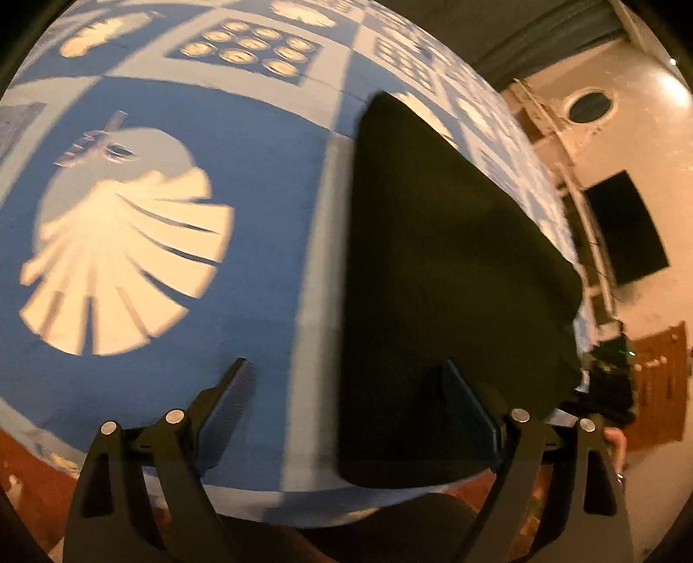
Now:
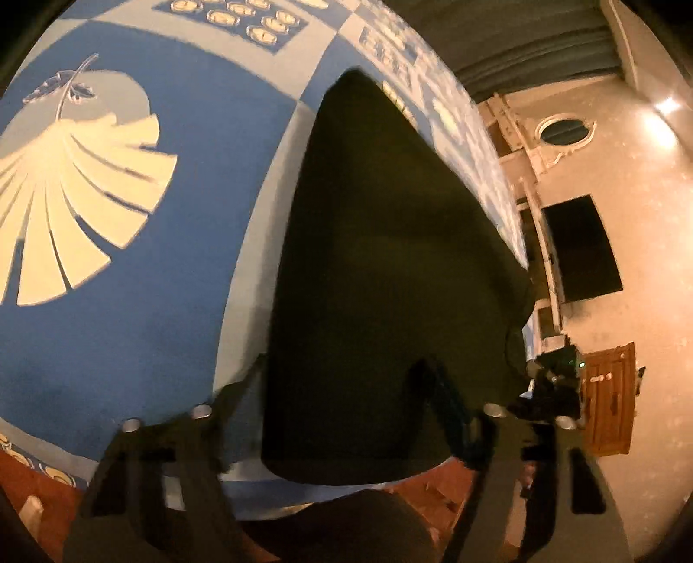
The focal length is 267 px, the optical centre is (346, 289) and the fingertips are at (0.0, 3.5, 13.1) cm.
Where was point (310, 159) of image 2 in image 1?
[352, 189]
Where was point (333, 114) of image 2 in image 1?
[366, 141]
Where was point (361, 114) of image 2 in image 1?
[392, 136]
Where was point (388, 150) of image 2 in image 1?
[425, 166]
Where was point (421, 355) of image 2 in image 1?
[466, 362]
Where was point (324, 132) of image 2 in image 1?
[360, 161]
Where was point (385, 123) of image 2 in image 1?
[416, 141]
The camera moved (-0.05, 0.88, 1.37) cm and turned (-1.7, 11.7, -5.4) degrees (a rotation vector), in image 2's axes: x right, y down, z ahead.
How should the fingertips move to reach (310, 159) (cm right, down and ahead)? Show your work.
Match in image 1: (352, 189)
Lens distortion: too large to triangulate
Estimated depth ≈ 14.2 cm
Right of the camera ≈ -2.1 cm
Down from the camera ≈ -7.6 cm
Offset = (right, down, depth) − fingertips = (-2.1, -7.6, 14.2) − (0.0, 3.5, 13.1) = (-2.1, -11.1, 1.1) cm
Between the fingers? no
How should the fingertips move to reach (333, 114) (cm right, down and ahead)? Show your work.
Match in image 1: (366, 141)
Lens distortion: too large to triangulate
Estimated depth ≈ 14.7 cm
Right of the camera ≈ -0.8 cm
Down from the camera ≈ -11.4 cm
Offset = (right, down, depth) − fingertips = (-0.8, -11.4, 14.7) − (0.0, 3.5, 13.1) = (-0.8, -14.9, 1.6) cm
Between the fingers? no
